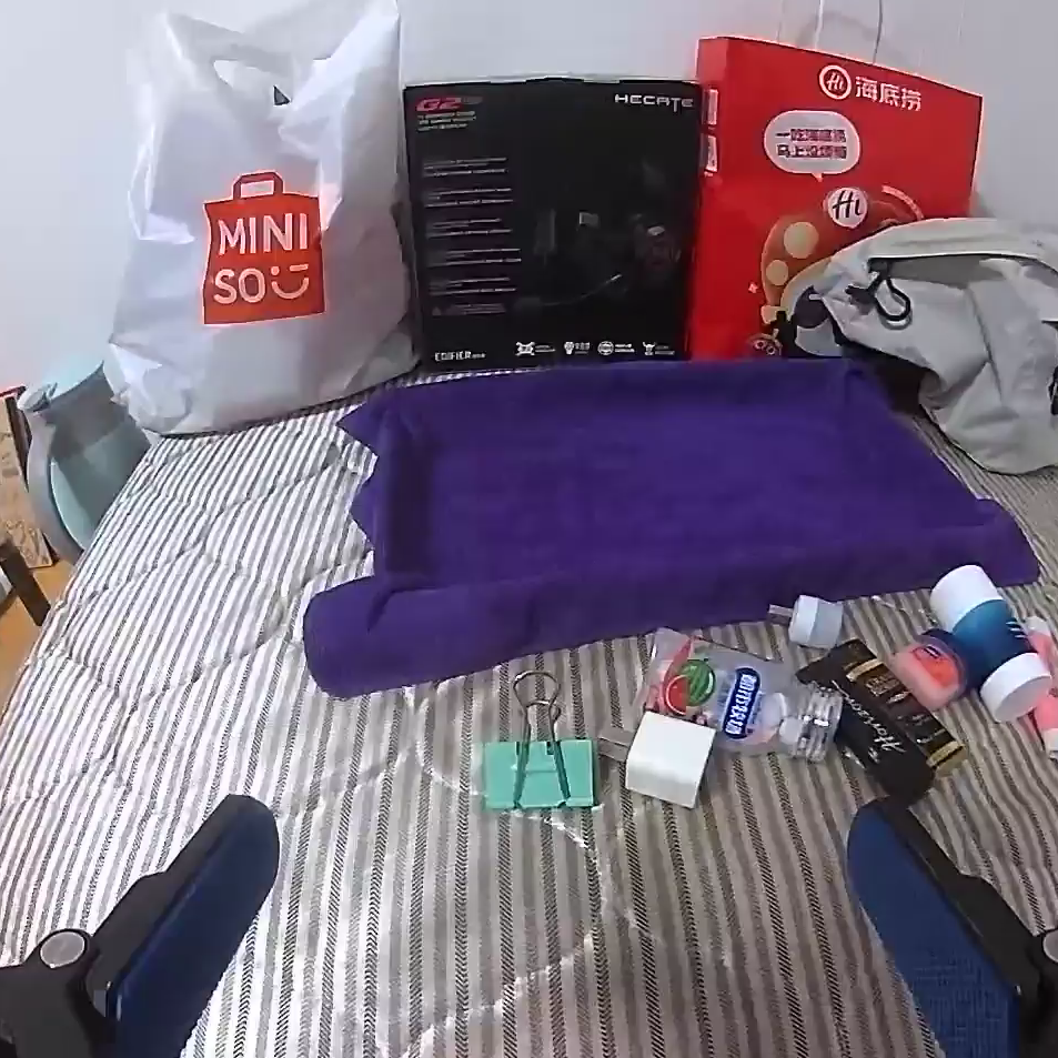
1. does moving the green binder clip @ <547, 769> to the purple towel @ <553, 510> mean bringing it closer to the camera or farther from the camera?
farther
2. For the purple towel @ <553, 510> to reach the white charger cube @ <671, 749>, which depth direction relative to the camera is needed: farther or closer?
closer
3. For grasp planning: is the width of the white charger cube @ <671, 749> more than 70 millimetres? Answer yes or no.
no
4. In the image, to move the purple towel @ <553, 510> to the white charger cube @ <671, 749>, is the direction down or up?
down
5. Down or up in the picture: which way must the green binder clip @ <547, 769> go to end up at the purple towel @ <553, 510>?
up
